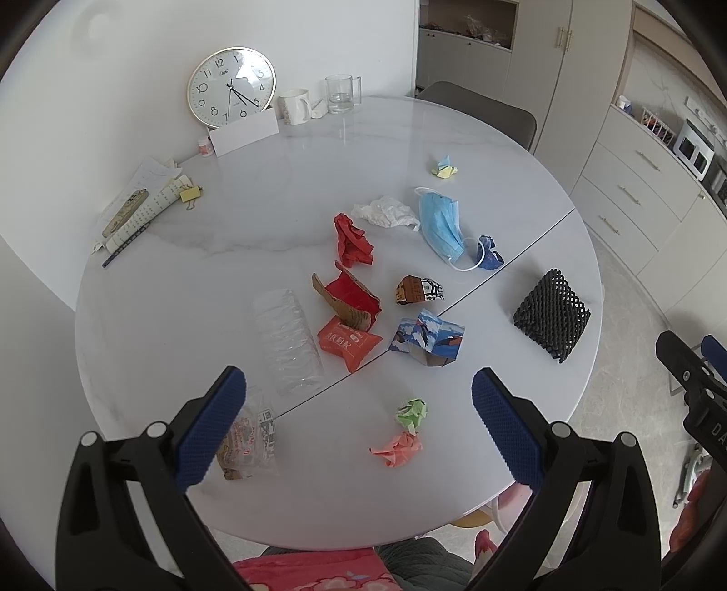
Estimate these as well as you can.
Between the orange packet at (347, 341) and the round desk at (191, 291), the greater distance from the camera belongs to the round desk.
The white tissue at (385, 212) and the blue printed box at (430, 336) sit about 224 mm from each other.
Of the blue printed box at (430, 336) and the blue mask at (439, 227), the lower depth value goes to the blue printed box.
